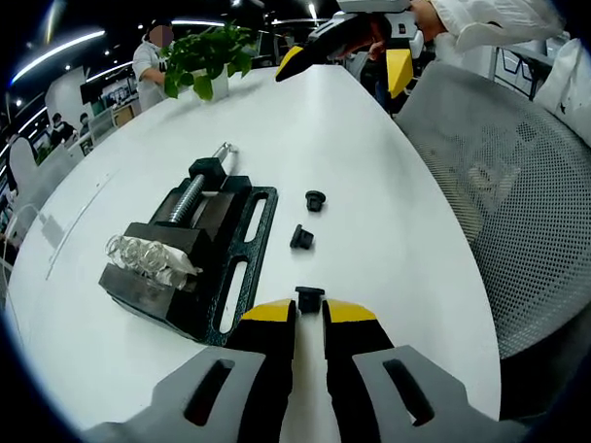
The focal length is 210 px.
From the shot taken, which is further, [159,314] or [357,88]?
[357,88]

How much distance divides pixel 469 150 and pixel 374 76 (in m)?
2.86

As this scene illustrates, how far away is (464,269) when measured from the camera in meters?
0.13

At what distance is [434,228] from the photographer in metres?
0.16

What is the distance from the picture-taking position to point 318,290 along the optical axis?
0.394 feet

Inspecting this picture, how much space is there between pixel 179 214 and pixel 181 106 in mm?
788

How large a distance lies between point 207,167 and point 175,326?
0.14 metres

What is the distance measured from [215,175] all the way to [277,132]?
0.591 feet

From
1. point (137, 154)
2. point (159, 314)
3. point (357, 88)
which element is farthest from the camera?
point (357, 88)

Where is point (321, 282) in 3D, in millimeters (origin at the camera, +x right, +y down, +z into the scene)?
(18, 43, 138)

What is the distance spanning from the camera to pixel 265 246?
161 mm

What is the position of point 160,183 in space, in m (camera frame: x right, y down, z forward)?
(-0.194, -0.053, 0.245)

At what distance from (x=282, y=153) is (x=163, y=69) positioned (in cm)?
152.7

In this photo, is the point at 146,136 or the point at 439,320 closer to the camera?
the point at 439,320

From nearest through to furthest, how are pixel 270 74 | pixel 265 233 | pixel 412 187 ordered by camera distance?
pixel 265 233, pixel 412 187, pixel 270 74

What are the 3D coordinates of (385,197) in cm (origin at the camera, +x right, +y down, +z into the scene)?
(9.1, -2.4, 19.3)

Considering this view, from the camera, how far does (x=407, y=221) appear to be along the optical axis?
0.556 ft

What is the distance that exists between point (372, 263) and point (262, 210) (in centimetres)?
10.4

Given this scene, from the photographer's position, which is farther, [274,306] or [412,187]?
[412,187]

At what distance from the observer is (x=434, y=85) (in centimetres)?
23.5

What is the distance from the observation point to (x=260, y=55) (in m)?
1.36

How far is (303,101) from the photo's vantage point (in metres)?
0.46

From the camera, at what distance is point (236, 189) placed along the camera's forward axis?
178mm
